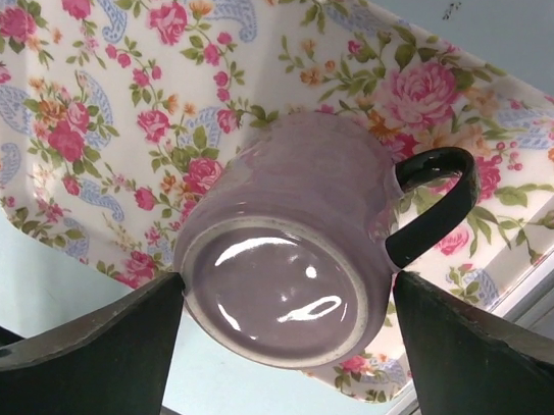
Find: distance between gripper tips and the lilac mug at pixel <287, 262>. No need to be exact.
2 cm
